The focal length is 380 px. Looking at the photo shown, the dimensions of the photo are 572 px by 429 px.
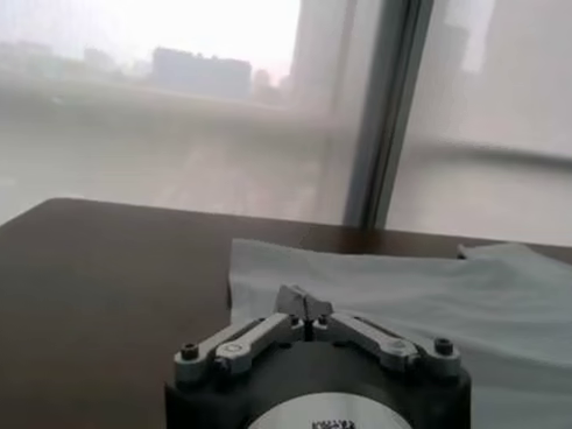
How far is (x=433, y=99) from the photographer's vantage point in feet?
2.562

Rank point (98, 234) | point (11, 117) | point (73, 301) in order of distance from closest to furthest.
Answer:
point (73, 301)
point (98, 234)
point (11, 117)

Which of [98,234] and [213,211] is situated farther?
[213,211]

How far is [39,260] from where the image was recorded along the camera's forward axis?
0.373m

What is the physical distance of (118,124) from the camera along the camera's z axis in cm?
70.6

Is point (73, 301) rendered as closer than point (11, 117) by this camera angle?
Yes

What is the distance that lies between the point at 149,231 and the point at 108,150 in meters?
0.314

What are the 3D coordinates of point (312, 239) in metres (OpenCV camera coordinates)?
(0.038, 0.035, 0.539)

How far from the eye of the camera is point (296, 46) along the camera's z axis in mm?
717

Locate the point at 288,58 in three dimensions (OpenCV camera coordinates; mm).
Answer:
(4, -293, 723)

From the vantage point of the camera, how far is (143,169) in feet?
2.411

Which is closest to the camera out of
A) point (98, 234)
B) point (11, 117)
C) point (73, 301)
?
point (73, 301)

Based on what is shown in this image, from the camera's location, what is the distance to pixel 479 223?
85.8 cm

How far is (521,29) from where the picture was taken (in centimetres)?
75.5

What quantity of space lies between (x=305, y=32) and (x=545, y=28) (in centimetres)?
49.1

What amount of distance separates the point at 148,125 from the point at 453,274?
57.7 centimetres

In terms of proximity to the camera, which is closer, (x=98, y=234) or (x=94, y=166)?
(x=98, y=234)

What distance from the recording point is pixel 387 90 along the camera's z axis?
775 millimetres

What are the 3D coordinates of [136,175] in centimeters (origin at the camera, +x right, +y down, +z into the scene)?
(-28.5, -7.5, 73.5)

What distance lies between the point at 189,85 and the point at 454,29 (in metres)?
0.526

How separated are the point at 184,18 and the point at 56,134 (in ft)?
1.018

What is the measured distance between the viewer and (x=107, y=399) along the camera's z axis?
23.5 centimetres

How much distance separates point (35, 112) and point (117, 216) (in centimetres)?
32.5
